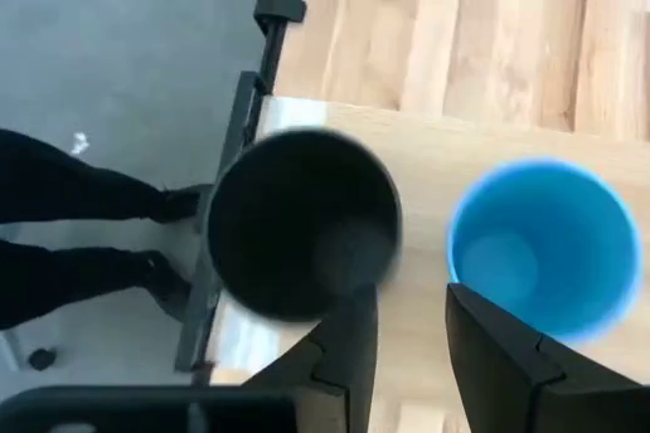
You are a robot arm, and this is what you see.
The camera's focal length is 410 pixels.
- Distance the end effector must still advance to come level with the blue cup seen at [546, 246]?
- Close to 13.2 cm.
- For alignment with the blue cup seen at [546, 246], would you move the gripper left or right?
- Right!
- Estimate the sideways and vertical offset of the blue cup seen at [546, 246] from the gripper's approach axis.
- You'd move 9.0 cm right and 4.1 cm down.
